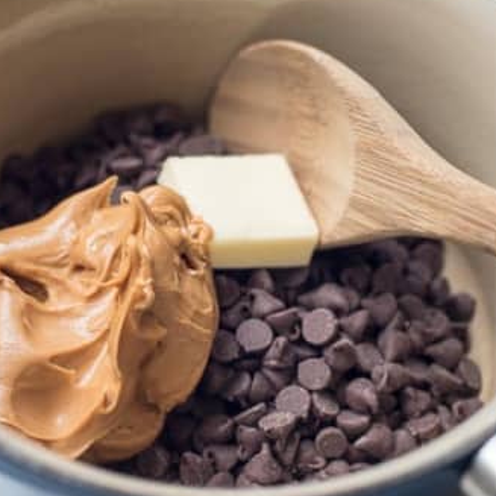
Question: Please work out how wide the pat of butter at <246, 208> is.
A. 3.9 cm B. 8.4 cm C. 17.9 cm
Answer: A

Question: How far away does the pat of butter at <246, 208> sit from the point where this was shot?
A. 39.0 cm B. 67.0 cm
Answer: A

